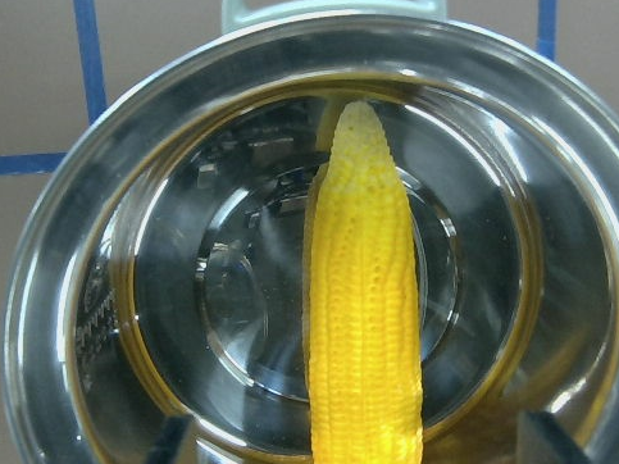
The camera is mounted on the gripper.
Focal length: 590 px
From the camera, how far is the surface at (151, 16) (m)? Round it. Approximately 0.30 m.
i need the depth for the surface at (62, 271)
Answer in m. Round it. Roughly 0.19 m from the viewpoint.
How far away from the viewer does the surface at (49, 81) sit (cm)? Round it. 30 cm from the camera.
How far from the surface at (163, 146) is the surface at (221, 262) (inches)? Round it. Looks like 5 in.
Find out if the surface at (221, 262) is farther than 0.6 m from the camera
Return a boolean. False
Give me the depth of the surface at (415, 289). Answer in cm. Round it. The surface at (415, 289) sits about 25 cm away.
